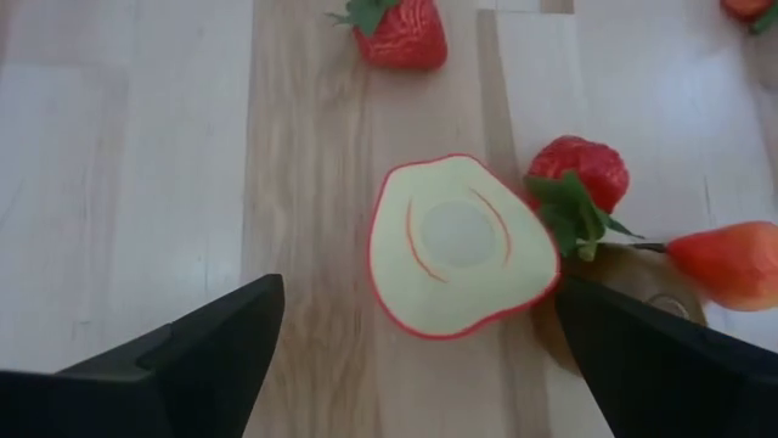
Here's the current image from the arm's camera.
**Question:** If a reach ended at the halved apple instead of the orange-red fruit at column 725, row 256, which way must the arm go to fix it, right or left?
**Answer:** Right.

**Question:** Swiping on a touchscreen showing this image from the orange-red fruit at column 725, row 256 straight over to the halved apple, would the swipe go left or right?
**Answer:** Left.

